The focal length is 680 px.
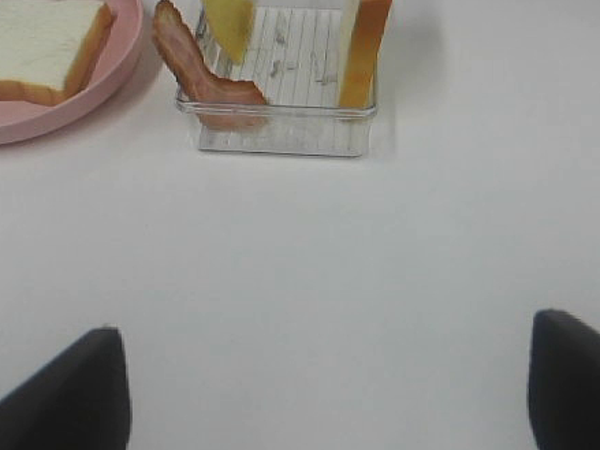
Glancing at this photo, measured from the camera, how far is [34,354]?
388mm

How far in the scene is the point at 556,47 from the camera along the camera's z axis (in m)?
0.537

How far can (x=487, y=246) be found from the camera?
423 mm

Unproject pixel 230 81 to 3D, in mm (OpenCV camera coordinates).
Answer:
(-50, -103, 485)

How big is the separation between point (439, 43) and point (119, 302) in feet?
1.055

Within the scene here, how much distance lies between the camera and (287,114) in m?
0.440

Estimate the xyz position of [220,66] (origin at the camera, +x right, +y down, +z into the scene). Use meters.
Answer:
(-0.061, -0.122, 0.522)

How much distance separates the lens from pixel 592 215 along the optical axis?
1.428ft

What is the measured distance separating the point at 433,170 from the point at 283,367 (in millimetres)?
174

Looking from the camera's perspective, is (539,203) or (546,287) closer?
(546,287)

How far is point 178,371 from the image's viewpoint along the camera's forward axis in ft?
1.246

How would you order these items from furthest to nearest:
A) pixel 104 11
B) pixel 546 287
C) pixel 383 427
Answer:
pixel 104 11, pixel 546 287, pixel 383 427

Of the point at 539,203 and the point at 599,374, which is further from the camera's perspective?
the point at 539,203

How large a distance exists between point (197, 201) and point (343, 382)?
0.157m

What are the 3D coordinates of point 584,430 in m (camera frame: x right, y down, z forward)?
(0.041, 0.030, 0.101)

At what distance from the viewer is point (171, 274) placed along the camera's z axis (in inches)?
16.47

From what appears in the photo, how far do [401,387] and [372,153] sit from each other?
17.1 cm

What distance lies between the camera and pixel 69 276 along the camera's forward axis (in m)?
0.419

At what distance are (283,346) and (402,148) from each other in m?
0.171

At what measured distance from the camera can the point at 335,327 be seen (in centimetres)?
39.2

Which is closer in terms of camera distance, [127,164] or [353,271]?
[353,271]

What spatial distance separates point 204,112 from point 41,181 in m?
0.121

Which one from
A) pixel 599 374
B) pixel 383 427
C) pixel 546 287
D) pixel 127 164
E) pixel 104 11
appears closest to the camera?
pixel 599 374
